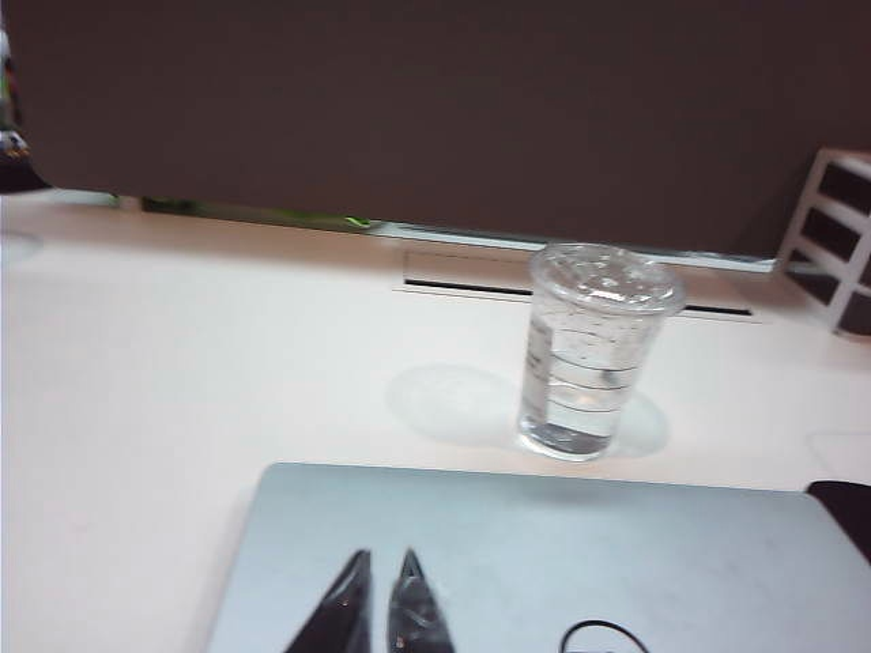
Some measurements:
Along the approach direction, how far is the cup at (603, 299) past the fingertips?
It's 23.4 cm.
What's the left-right separation from the fingertips to the cup at (603, 299)?
Probably 9.1 cm right.
